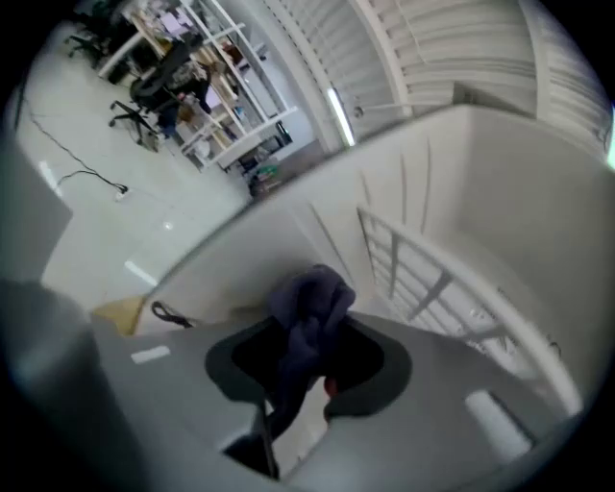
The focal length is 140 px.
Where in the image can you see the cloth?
(309,292)

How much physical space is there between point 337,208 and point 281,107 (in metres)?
3.144

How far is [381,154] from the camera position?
86 millimetres

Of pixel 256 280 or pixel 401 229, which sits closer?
pixel 401 229

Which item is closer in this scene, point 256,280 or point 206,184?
point 256,280

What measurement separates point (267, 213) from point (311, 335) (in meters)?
0.075

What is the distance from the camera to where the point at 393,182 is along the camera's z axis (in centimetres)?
10.1

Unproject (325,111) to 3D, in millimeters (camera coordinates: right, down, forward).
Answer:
(367, -2778, 2535)

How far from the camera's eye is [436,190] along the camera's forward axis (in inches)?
5.01

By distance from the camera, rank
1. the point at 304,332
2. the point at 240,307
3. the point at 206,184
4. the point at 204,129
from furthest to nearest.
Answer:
the point at 206,184 → the point at 204,129 → the point at 240,307 → the point at 304,332

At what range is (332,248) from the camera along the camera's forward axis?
10.9 centimetres

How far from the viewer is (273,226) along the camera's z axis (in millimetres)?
84

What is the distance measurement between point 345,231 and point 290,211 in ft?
0.151

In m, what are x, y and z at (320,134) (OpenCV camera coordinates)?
(0.279, -2.445, 2.915)

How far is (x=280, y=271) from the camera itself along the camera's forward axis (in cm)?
10.1

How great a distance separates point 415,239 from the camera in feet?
0.249

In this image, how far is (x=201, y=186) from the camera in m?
1.768

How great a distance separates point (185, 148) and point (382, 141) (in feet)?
9.319
